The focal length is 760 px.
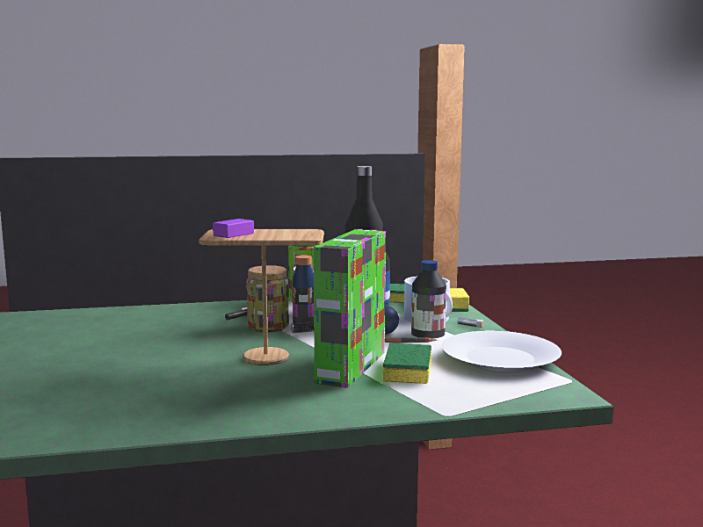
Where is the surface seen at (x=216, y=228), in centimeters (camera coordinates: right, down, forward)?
(-21.6, -5.6, 121.2)

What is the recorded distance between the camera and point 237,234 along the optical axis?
3.987ft

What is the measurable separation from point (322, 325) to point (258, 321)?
1.010 feet

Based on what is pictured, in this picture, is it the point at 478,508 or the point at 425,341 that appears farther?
the point at 478,508

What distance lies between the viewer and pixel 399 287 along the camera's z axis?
5.449 feet

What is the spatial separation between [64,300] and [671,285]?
4.918 meters

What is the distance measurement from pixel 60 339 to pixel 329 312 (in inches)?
22.19

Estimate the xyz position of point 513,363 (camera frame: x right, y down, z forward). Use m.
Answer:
(0.267, 0.164, 1.243)

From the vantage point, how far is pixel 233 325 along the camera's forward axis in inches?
57.92

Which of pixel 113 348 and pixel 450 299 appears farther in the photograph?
pixel 450 299

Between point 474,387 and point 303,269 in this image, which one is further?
point 303,269

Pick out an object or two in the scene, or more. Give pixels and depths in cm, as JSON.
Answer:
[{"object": "pencil", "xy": [409, 340], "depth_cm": 136.0}, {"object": "battery", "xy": [470, 321], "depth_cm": 146.4}]

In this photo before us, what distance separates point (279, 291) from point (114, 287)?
0.612 m

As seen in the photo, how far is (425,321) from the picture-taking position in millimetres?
1380

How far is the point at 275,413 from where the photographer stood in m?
1.050

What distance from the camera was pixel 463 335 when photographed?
52.81 inches

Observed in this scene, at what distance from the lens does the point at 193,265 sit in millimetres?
1865

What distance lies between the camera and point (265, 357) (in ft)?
4.124
